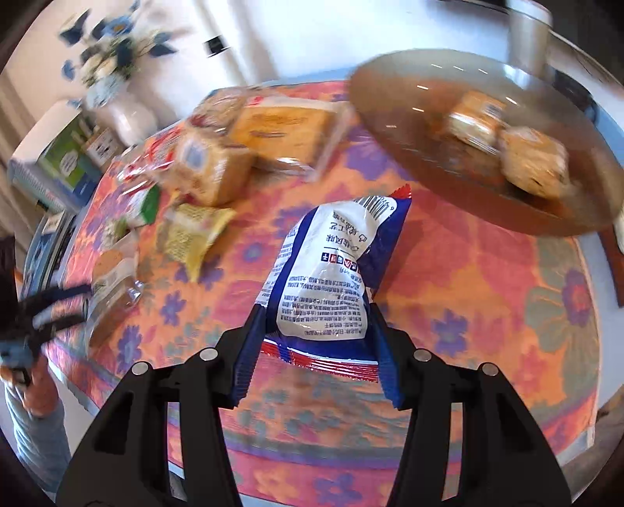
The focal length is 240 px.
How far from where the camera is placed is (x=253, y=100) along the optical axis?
0.767 feet

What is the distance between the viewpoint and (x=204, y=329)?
163mm

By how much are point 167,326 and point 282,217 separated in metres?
0.137

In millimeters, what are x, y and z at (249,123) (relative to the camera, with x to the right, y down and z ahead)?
(-67, -134, 222)

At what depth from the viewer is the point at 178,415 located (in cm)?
12.8

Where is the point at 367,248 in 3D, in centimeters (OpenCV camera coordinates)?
(2.8, -0.1, 12.1)

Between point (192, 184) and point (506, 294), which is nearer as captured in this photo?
point (506, 294)

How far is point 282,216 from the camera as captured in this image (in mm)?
198

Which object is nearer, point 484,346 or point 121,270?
point 484,346

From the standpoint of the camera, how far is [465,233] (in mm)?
150

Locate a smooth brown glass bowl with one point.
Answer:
[410, 117]

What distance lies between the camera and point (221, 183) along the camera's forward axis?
189mm

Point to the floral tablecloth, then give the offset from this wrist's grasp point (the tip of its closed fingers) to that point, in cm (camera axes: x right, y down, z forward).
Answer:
(488, 281), offset (11.7, -1.6, 0.1)

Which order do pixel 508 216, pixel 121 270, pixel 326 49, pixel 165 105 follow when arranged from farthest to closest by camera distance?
pixel 165 105, pixel 326 49, pixel 121 270, pixel 508 216

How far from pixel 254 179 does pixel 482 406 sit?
0.807 ft

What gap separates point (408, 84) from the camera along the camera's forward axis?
0.191m

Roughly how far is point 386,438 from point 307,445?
46 mm

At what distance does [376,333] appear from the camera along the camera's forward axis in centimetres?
9.6

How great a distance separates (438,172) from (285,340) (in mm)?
122
